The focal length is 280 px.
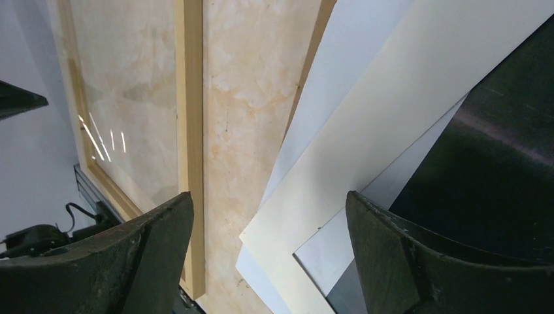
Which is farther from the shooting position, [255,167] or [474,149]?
[255,167]

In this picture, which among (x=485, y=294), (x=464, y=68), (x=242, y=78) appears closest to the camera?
(x=485, y=294)

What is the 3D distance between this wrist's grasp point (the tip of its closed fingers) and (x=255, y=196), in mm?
68

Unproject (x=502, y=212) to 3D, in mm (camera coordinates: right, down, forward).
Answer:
(84, 20, 104)

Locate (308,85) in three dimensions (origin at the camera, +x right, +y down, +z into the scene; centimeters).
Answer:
(1.7, -4.1, 15.6)

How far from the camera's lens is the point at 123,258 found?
0.08 meters

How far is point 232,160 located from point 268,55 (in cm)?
8.8

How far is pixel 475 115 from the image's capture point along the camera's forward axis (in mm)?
104

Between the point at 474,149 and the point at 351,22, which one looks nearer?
the point at 474,149

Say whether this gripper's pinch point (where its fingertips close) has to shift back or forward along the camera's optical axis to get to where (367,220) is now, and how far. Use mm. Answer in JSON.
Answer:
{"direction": "back", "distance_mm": 33}

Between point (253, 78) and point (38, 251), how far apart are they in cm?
47.1

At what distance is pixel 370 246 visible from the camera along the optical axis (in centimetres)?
11.2

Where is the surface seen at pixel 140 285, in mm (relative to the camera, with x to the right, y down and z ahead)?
(-43, 40, 88)

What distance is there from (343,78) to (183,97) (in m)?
0.14

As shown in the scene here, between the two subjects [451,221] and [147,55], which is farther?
[147,55]

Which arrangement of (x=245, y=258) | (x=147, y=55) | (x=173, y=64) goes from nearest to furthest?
(x=245, y=258) → (x=173, y=64) → (x=147, y=55)

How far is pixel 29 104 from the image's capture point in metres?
0.41

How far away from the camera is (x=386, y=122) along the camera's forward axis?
0.13 m

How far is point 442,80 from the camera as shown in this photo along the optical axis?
109mm

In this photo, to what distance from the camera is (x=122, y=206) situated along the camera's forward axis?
17.47 inches

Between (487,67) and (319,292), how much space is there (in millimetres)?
152

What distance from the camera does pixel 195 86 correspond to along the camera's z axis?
22.9 centimetres

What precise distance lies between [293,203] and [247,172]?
51 mm

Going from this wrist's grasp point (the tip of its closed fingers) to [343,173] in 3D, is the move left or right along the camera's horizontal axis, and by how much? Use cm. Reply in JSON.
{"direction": "right", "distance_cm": 3.9}

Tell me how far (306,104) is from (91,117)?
0.50m

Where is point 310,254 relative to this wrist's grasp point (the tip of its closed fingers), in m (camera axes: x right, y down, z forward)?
(0.025, 0.041, 0.031)

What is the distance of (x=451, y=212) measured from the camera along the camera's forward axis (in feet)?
0.38
